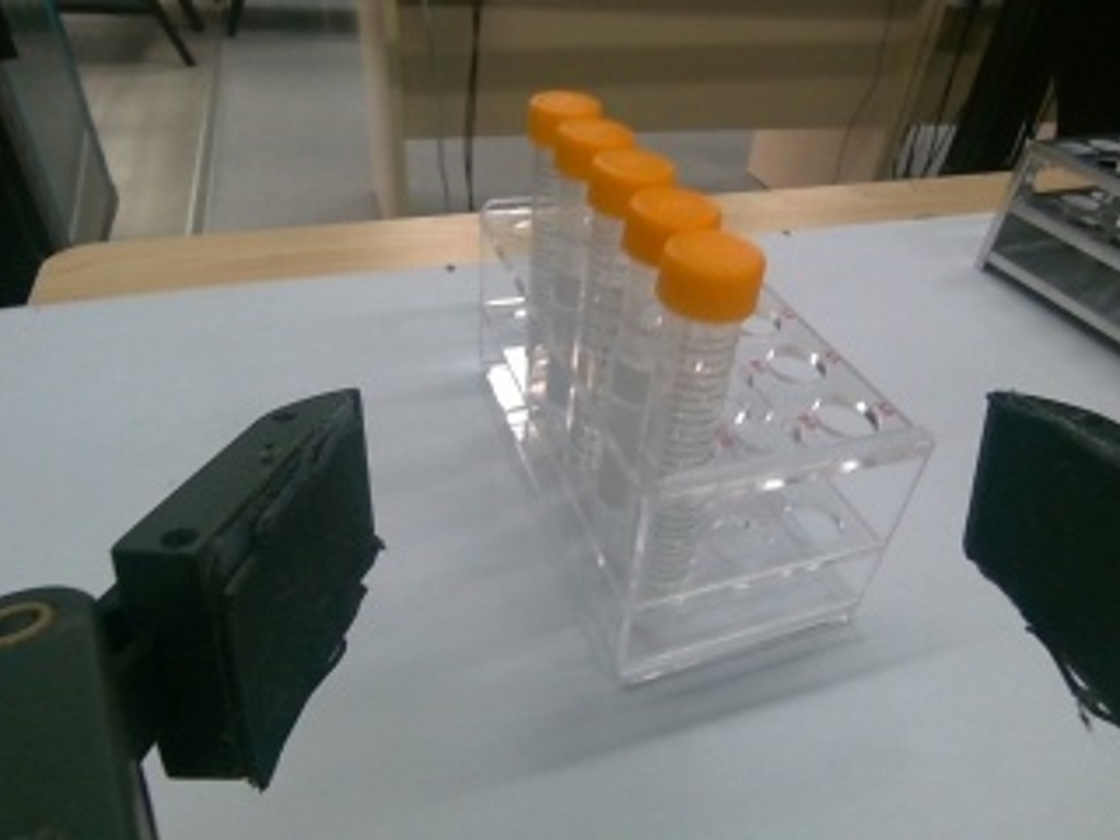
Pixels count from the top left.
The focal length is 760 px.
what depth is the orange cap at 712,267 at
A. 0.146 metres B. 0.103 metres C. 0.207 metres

A

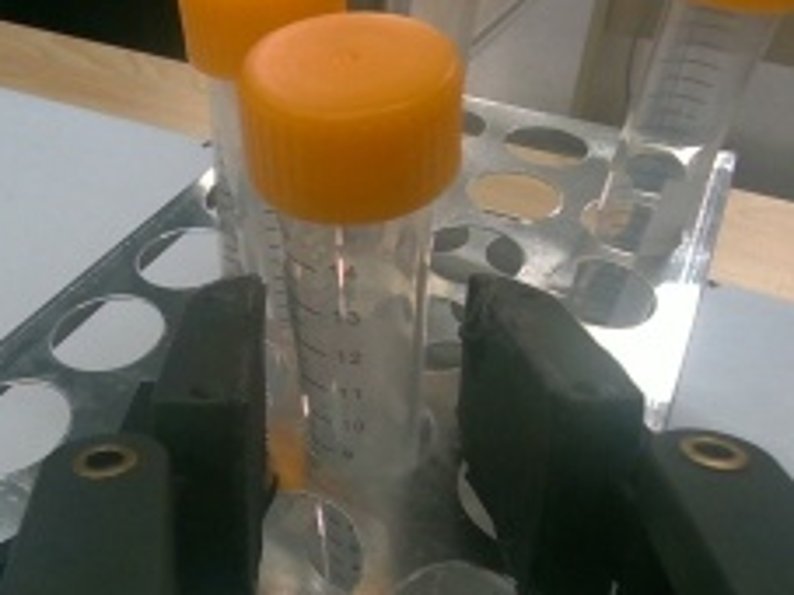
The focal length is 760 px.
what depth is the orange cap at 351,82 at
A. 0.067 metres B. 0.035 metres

A

